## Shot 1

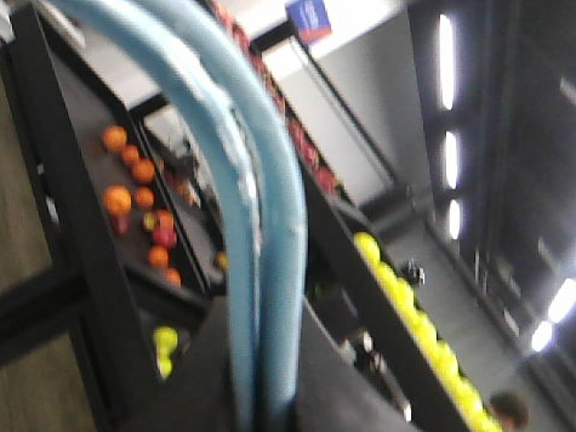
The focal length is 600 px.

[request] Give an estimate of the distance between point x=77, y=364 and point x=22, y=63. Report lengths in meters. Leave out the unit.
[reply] 1.12
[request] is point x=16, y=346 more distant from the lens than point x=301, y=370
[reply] Yes.
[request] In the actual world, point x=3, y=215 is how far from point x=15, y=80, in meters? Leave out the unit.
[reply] 0.72
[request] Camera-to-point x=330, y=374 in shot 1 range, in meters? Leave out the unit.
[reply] 0.09
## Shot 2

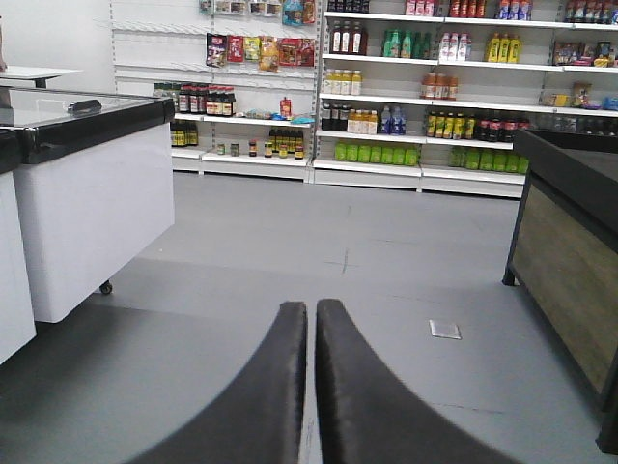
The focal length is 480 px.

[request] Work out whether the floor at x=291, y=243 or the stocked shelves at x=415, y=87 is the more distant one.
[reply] stocked shelves
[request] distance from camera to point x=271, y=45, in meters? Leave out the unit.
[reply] 3.98
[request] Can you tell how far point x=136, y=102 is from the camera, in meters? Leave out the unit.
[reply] 1.64
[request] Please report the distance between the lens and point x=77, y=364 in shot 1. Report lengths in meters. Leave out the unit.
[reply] 1.36
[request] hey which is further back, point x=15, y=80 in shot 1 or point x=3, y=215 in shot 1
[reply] point x=15, y=80 in shot 1
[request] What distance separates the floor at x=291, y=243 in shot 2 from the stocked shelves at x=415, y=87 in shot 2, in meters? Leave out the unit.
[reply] 2.02
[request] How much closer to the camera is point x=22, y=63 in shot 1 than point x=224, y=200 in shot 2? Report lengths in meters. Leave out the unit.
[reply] 1.44
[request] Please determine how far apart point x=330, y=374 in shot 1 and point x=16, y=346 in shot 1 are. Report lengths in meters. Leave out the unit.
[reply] 1.75
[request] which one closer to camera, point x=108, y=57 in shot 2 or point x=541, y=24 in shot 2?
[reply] point x=541, y=24 in shot 2
